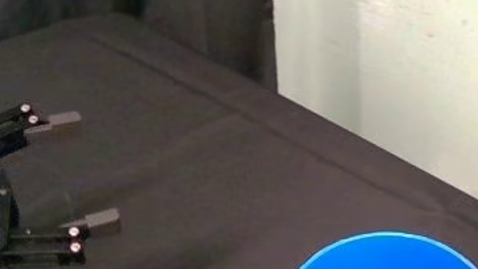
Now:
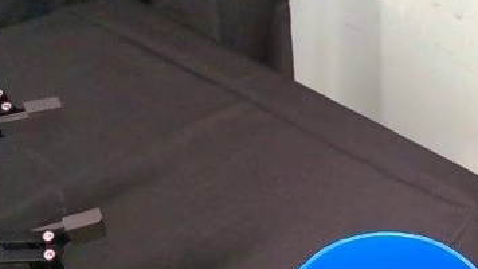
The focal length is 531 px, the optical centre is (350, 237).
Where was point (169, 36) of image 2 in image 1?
[163, 51]
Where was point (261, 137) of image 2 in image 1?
[250, 147]
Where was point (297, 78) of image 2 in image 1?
[281, 92]
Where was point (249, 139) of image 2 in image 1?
[239, 148]
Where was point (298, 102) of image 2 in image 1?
[283, 114]
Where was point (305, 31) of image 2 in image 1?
[288, 45]
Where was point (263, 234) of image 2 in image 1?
[254, 234]
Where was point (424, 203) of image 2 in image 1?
[398, 207]
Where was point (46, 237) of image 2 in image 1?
[72, 232]
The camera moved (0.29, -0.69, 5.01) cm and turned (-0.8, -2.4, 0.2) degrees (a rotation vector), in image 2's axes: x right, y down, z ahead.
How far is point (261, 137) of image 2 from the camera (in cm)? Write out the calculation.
Same point in image 1: (250, 147)
Lens distortion: small
Corrected for the turn = (250, 147) rotated by (0.8, 2.4, -0.2) degrees = (272, 140)
Parallax in x = 272 - 261 = 11 px
Pixels from centre = 272 - 350 = -78 px
Depth = (focal length * move right - pixels from centre * move ahead) / parallax = (531 * 0.29 - (-78) * 5.01) / 11 = (153.99 - (-390.78)) / 11 = 544.77 / 11 = 49.5 cm
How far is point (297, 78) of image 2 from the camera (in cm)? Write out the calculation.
Same point in image 1: (281, 92)
Lens distortion: small
Corrected for the turn = (281, 92) rotated by (0.8, 2.4, -0.2) degrees = (303, 85)
Parallax in y = 85 - 78 = 7 px, too small to triangulate
Estimated depth ~ 99.5 cm
